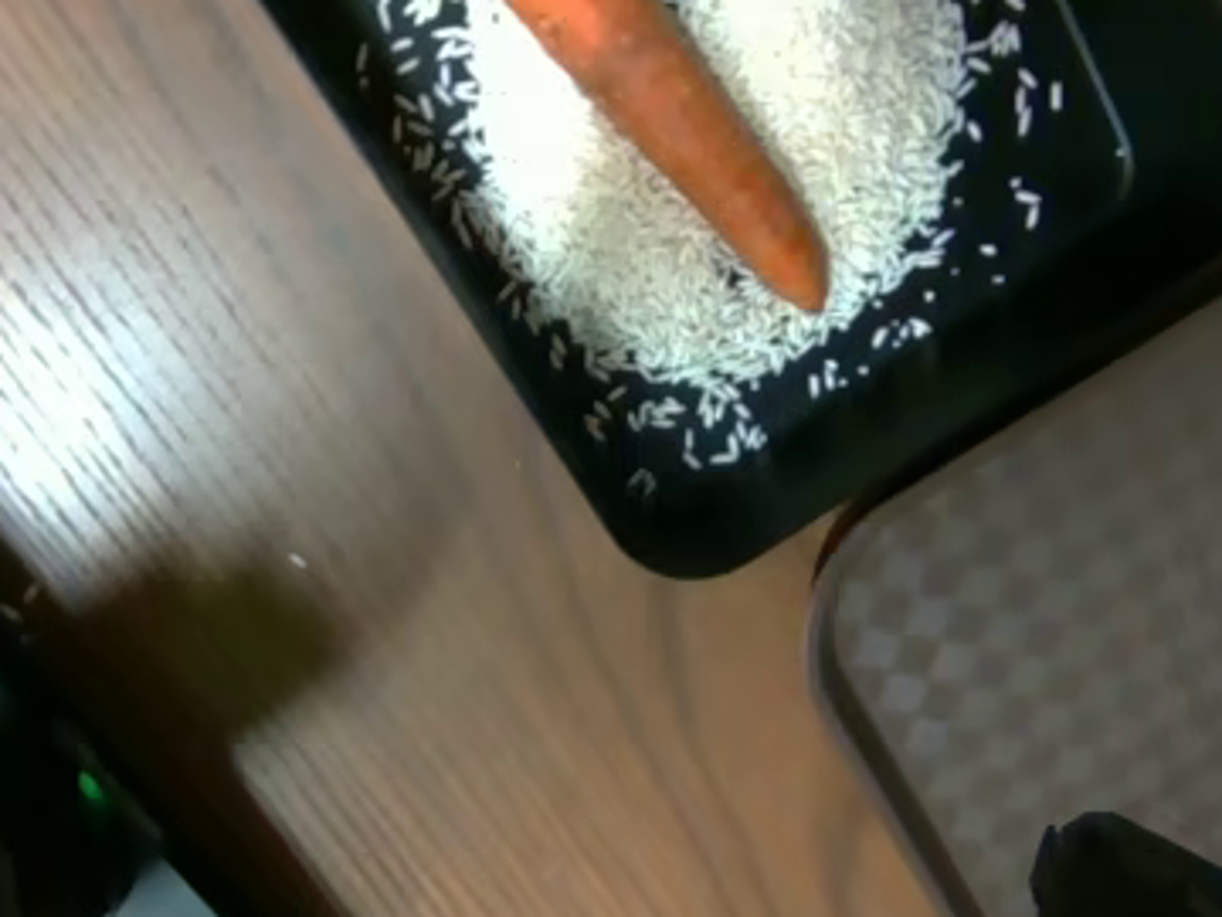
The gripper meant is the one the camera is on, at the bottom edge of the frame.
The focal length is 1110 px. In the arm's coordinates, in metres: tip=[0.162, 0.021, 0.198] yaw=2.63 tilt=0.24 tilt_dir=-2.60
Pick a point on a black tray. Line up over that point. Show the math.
Black tray: pixel (1149, 164)
Going straight down, the gripper lands at: (422, 423)
Gap right in the image ≈ 0.194 m
Gap up in the image ≈ 0.070 m
Image right, in the arm's axes = (cos(yaw), sin(yaw)) = (cos(2.63), sin(2.63)) = (-0.872, 0.490)
Image up, in the arm's axes = (-sin(yaw), cos(yaw)) = (-0.490, -0.872)
Move = gap right * image right + gap up * image up = 0.194 * (-0.872, 0.490) + 0.070 * (-0.490, -0.872) = (-0.203, 0.034) m
New position = tip + move = (0.162, 0.021) + (-0.203, 0.034) = (-0.041, 0.055) m
Length of the move = sqrt((-0.203)^2 + 0.034^2) = 0.206 m
Lined up already (within 0.02 m)? 0.206 >= 0.02, so no
